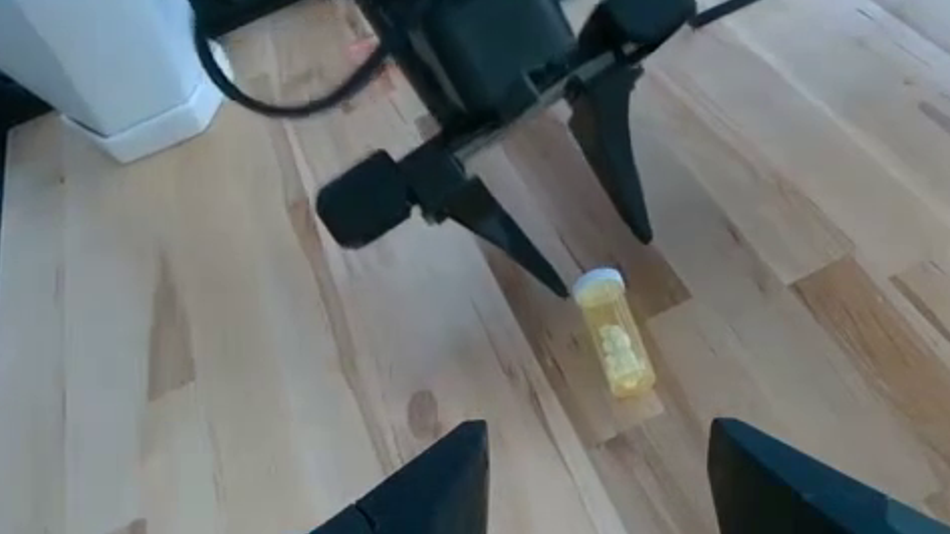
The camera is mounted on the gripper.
would 50 cm of forward travel leave the gripper short of the yellow bottle at pixel (x=599, y=286)
Return a boolean.

False

